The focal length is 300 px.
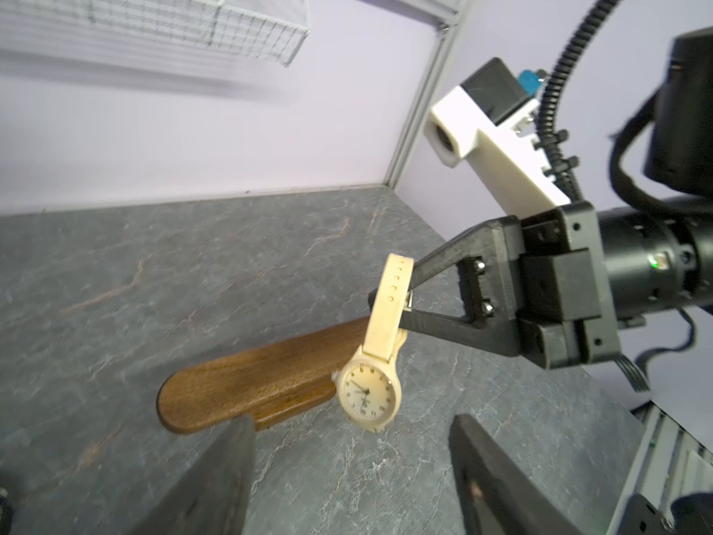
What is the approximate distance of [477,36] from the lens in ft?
2.144

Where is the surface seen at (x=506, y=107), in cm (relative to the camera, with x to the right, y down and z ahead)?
(7.4, -7.5, 15.1)

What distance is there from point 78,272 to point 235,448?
1.484 ft

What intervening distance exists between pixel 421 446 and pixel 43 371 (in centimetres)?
41.5

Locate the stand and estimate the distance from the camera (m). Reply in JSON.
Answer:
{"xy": [249, 389], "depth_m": 0.268}

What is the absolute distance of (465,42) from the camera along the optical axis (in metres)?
0.676

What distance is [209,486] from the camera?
0.066 m

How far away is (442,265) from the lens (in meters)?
0.150

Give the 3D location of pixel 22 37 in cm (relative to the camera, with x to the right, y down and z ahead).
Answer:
(-40.9, -26.3, 35.0)

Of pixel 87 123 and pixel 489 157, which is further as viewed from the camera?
pixel 87 123

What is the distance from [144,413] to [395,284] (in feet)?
0.999

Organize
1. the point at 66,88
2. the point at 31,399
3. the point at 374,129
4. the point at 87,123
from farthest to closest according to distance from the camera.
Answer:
1. the point at 374,129
2. the point at 87,123
3. the point at 66,88
4. the point at 31,399

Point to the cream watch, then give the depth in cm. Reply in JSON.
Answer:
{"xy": [378, 357], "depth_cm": 14.9}

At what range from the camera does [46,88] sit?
385 millimetres

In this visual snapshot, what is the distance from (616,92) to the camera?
0.510m

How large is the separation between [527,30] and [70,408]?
87.5 centimetres

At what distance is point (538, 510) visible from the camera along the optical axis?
0.062m

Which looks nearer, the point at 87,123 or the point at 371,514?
the point at 371,514

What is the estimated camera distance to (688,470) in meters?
0.474
